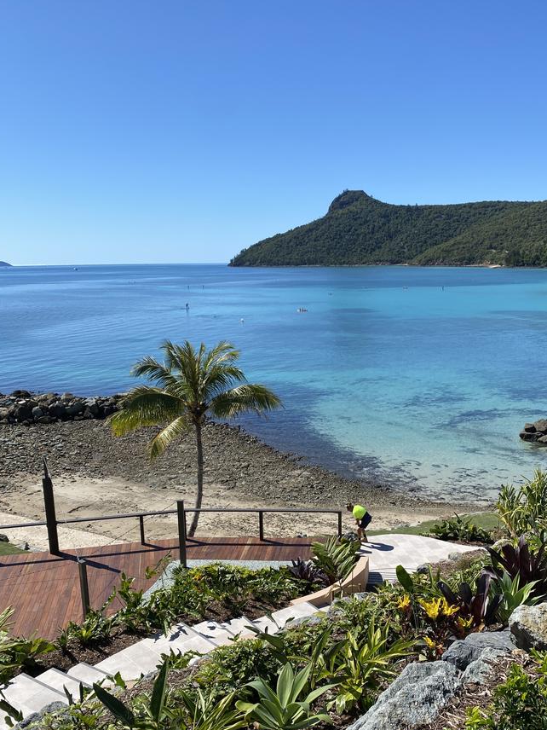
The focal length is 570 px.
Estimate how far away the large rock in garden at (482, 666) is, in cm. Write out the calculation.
Opposite edges: (494, 648), (463, 685)
Physical size: about 32.7 cm
Size in pixels = sqrt((494 - 463)^2 + (685 - 648)^2) = 48 px
Distance = focal length * physical size / size in pixels = 570 * 32.7 / 48 = 388.3 cm
